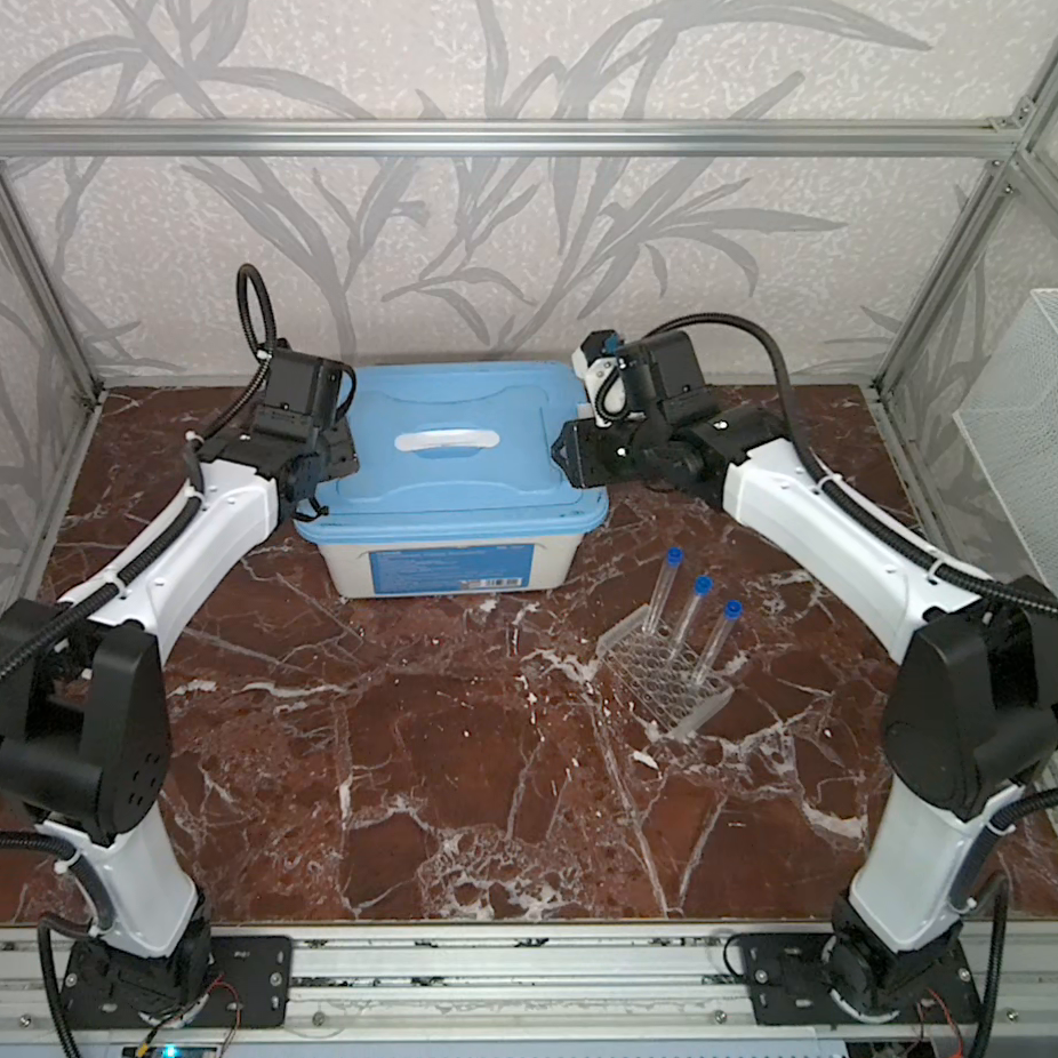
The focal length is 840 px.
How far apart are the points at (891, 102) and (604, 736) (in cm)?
78.4
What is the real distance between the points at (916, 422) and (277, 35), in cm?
101.2
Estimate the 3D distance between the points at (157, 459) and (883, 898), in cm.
95.6
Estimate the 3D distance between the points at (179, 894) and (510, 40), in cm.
86.9
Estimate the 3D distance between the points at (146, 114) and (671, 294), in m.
0.71
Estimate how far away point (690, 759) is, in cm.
88.9
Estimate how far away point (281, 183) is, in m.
1.03
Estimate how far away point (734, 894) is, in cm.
80.4
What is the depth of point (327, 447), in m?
0.83
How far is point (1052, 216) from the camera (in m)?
0.92
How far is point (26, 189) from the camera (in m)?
1.02
